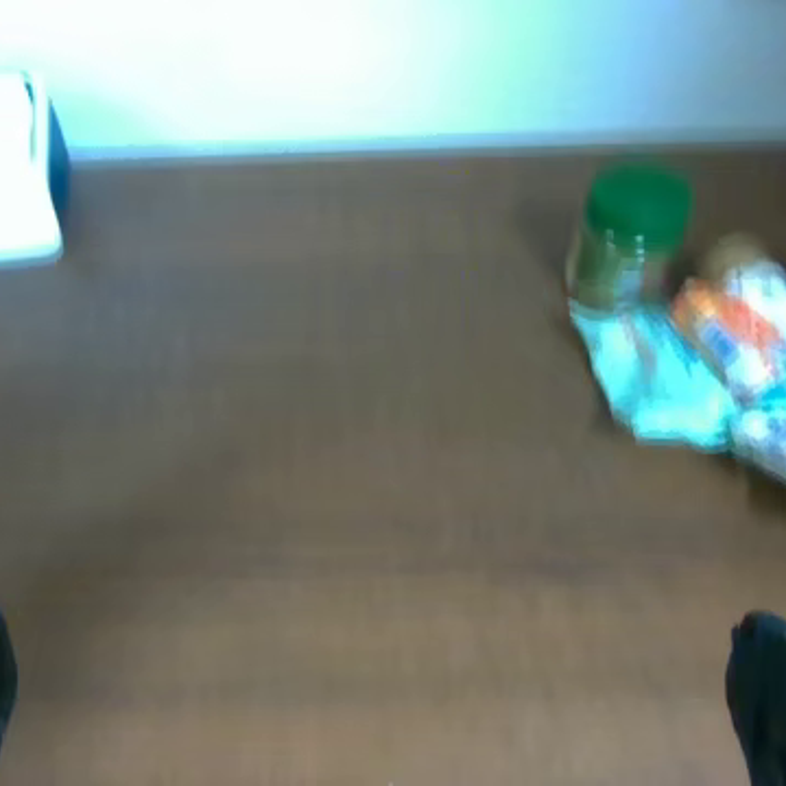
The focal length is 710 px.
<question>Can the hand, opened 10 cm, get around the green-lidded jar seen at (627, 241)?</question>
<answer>Yes.</answer>
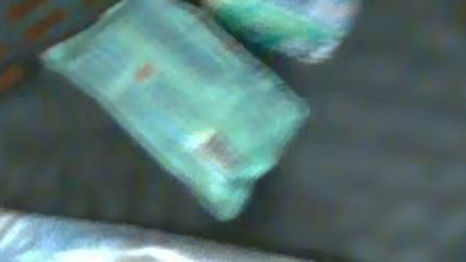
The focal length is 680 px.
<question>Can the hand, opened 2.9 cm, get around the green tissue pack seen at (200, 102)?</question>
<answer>No.</answer>
